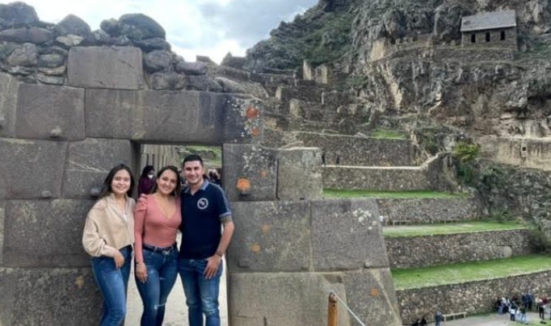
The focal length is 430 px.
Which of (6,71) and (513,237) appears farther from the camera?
(513,237)

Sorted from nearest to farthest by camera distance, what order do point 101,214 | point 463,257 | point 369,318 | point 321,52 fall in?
point 101,214
point 369,318
point 463,257
point 321,52

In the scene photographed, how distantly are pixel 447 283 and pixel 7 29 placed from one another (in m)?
11.2

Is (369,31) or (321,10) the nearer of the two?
(369,31)

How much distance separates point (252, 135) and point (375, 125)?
76.2 ft

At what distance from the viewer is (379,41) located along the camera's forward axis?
1399 inches

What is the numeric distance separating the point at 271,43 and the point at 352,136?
95.0ft

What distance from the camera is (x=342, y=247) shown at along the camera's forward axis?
4039mm

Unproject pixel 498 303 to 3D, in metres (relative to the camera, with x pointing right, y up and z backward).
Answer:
(5.92, -3.74, -12.21)

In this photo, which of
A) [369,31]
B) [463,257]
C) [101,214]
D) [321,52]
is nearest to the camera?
[101,214]

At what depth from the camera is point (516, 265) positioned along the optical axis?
14034 mm

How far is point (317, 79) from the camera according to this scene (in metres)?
37.8

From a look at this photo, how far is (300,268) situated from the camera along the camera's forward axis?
3949 millimetres

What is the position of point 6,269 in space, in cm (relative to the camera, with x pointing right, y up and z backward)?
(-231, -91, -353)

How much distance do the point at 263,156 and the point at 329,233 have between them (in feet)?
3.06

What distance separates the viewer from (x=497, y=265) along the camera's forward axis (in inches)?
543

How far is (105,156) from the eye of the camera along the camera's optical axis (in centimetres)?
376

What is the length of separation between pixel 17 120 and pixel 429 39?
34770mm

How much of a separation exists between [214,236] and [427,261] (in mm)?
10788

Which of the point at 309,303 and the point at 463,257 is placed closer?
the point at 309,303

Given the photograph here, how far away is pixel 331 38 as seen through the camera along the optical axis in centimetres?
4443

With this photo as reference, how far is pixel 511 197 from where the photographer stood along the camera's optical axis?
59.8 ft

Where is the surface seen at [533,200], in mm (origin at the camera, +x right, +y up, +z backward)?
(10316, -1458, -18278)
